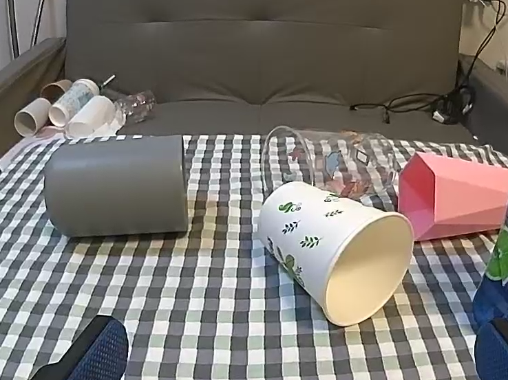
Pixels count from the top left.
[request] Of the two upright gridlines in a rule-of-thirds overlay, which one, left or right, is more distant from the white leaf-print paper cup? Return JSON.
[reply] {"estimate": "left"}
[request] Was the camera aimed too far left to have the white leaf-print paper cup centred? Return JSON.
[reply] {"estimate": "yes"}
